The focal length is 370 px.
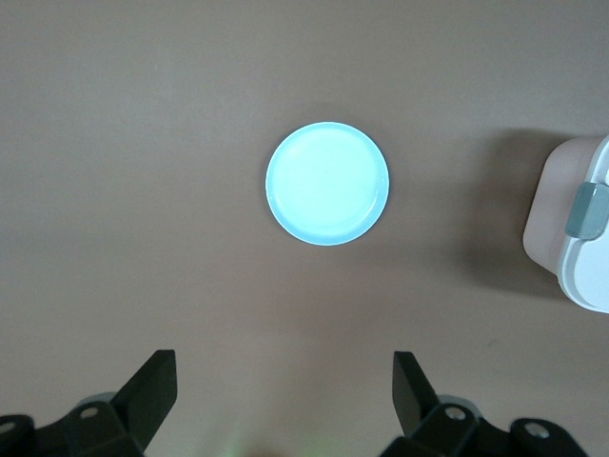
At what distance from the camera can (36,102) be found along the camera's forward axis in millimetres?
555

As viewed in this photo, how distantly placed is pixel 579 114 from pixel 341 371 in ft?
1.81

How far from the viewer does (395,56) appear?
53.0cm

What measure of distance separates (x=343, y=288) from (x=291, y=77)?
339mm

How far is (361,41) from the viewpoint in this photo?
1.727 feet

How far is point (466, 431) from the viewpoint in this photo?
9.7cm

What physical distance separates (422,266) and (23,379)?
73.6 cm

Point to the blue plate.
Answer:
(327, 183)

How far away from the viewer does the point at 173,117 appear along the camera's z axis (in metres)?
0.56

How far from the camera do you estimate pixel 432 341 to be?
2.065ft

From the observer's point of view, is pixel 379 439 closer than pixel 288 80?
No

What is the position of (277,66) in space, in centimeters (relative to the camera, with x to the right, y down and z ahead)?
(-4.4, -24.3, 53.6)

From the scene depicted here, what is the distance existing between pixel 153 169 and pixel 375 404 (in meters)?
0.55

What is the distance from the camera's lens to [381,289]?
0.61 m

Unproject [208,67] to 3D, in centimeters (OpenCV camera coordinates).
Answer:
(-14.5, -24.3, 53.8)

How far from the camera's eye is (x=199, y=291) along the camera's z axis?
0.62m

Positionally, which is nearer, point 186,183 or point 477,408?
point 186,183

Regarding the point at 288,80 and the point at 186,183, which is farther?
the point at 186,183
